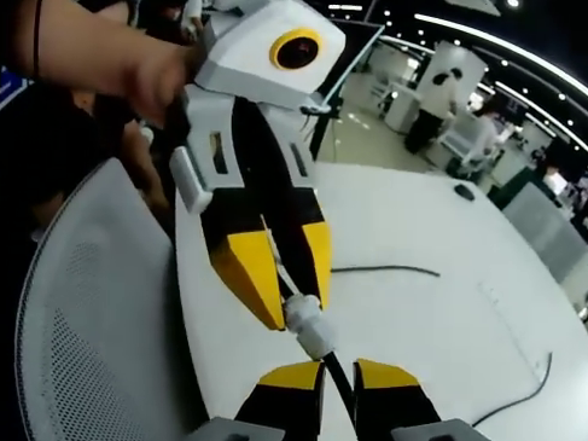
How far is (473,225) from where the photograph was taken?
67.7cm

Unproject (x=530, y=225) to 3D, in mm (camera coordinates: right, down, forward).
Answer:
(1015, 0, 754)

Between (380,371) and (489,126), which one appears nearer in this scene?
(380,371)

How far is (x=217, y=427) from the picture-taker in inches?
1.89

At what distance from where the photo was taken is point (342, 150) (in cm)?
269.8

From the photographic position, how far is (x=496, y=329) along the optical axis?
0.372m

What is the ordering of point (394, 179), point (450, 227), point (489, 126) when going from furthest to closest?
point (489, 126) → point (394, 179) → point (450, 227)

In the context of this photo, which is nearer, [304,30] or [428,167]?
[304,30]

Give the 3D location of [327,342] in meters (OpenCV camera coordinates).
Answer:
(0.015, 0.057, 0.109)

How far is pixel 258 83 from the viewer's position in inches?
5.11

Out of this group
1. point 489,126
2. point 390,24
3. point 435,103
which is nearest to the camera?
point 489,126

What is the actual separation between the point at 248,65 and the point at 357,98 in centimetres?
502.9

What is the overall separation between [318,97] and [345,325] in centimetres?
50.4

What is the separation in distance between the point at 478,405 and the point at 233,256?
1.443 feet

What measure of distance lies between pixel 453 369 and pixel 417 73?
5.658m

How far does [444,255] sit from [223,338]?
49.6 cm

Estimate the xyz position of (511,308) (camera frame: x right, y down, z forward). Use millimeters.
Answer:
(526, 212, 429)

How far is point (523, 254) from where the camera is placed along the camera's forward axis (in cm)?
65.3

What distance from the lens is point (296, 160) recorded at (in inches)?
5.99

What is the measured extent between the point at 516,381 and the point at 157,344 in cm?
61.3

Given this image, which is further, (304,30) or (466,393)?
(466,393)

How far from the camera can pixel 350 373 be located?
276mm

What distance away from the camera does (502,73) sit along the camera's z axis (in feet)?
11.089
